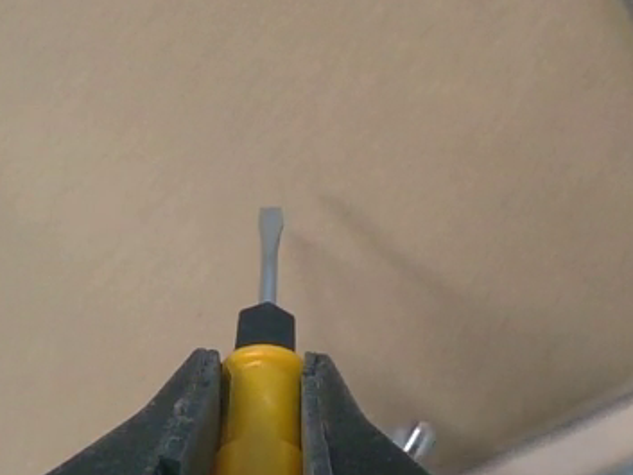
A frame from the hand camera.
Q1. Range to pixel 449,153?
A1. 245 millimeters

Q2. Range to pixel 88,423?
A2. 234 millimeters

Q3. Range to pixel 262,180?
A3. 244 millimeters

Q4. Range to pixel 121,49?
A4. 251 millimeters

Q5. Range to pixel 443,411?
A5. 235 millimeters

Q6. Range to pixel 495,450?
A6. 233 millimeters

